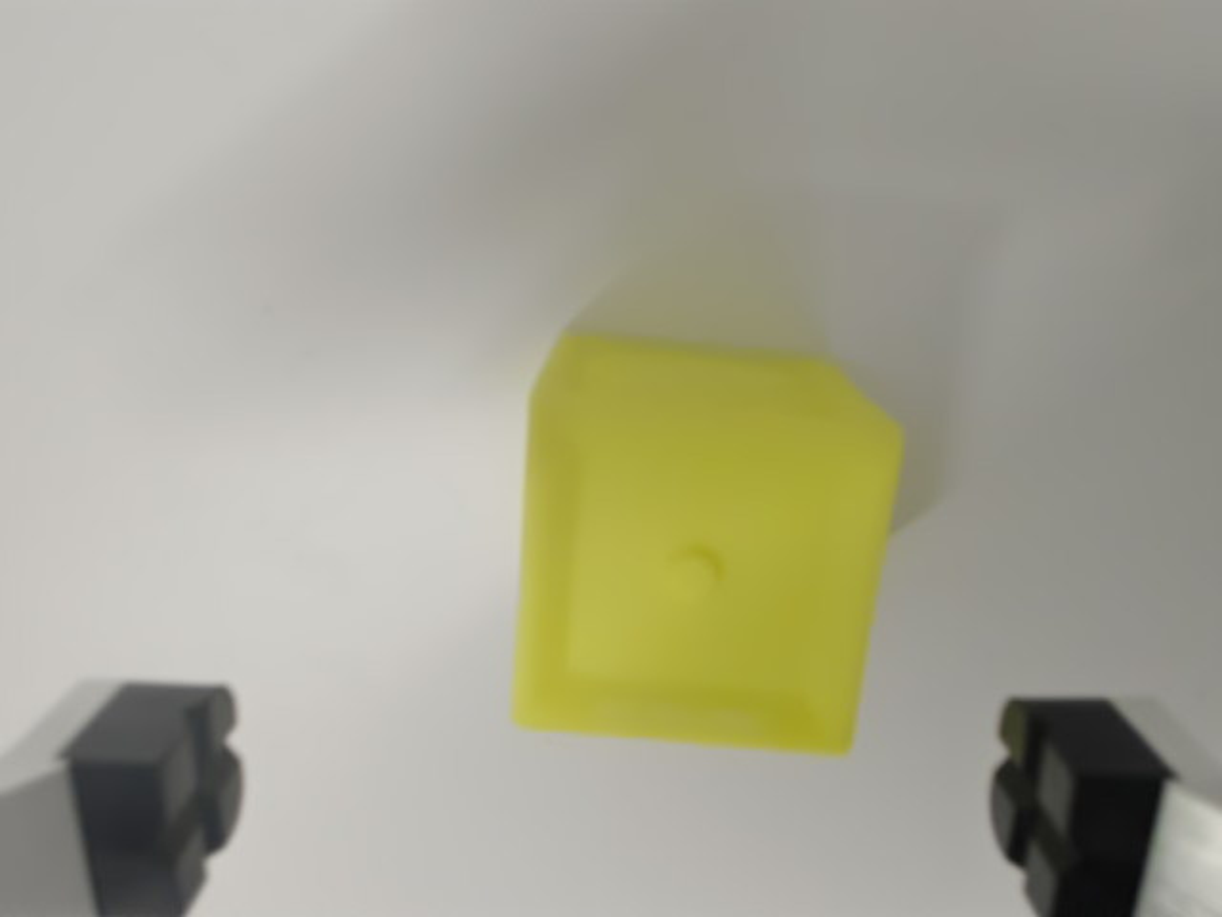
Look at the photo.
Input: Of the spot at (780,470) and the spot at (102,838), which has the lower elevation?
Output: The spot at (780,470)
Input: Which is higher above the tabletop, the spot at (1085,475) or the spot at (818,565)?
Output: The spot at (818,565)
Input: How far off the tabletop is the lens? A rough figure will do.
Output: 19 cm
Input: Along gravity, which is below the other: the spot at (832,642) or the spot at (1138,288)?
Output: The spot at (1138,288)
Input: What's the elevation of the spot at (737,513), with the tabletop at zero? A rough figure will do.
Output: 5 cm
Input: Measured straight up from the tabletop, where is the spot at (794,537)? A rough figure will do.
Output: 5 cm
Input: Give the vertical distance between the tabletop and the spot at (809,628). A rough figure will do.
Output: 5 cm
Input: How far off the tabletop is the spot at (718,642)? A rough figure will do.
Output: 5 cm
